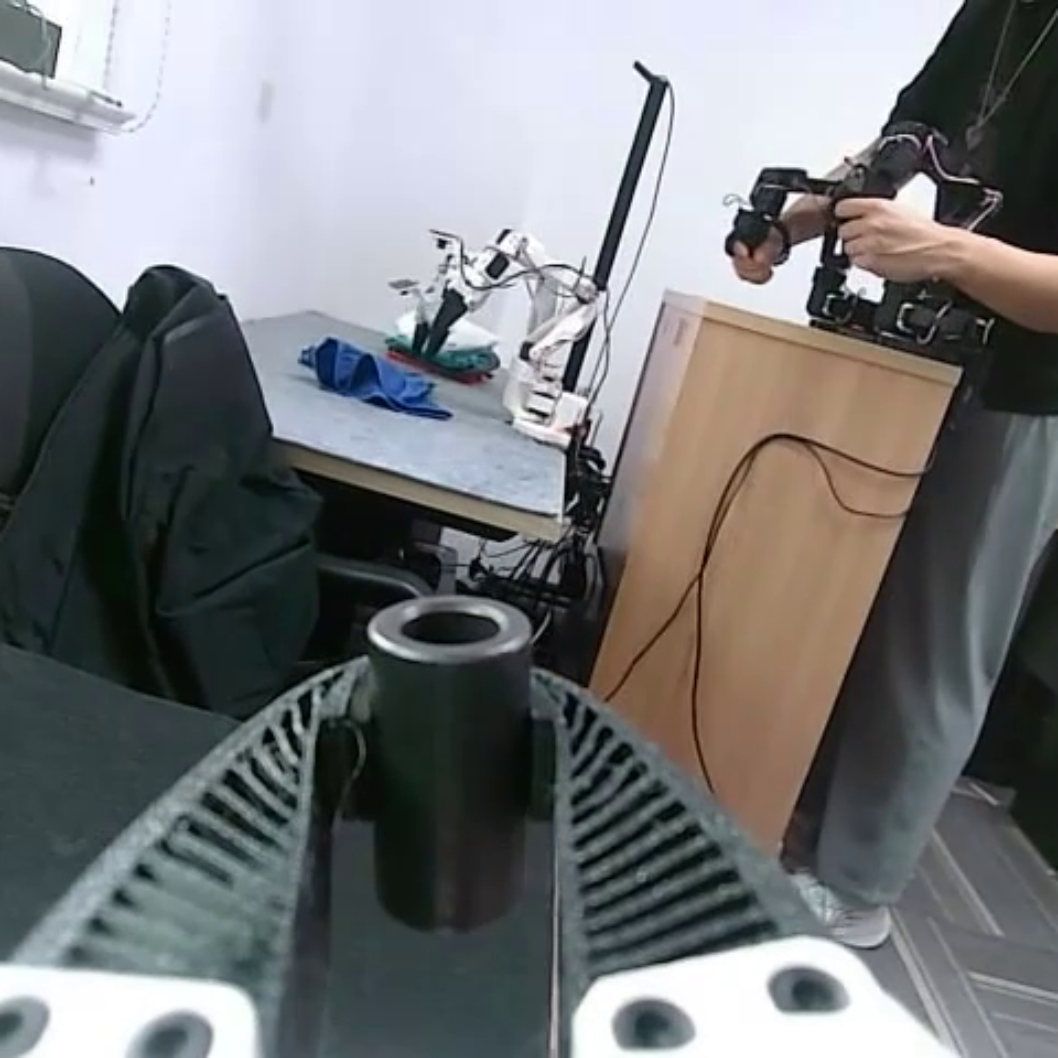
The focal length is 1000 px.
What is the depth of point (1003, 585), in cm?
111.7
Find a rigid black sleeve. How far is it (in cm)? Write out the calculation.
Position in the image: (448, 818)
Edges: (366, 763), (532, 763)
Apparent span = 532 - 366 = 166 px
Actual span ≈ 2.0 cm
Depth = focal length × actual span / apparent span = 1000 × 2.0 / 166 = 12.0 cm
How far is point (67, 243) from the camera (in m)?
1.10
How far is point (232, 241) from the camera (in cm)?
152.1
